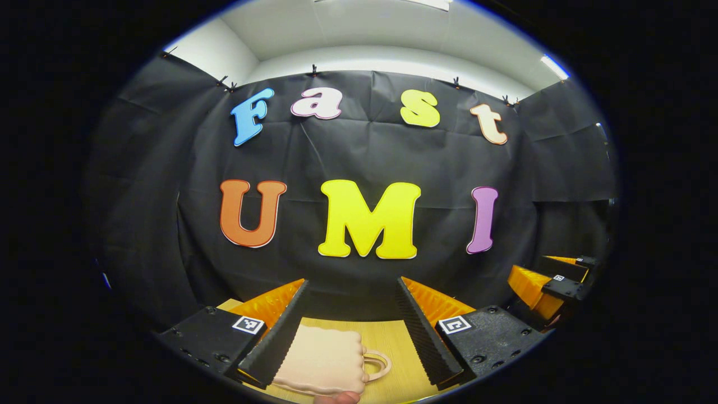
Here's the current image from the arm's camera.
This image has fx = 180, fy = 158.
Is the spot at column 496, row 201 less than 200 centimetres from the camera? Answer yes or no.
Yes
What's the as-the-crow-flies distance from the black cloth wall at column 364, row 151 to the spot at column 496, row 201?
62.2 centimetres
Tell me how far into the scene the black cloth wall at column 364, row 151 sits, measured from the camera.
63.0 centimetres
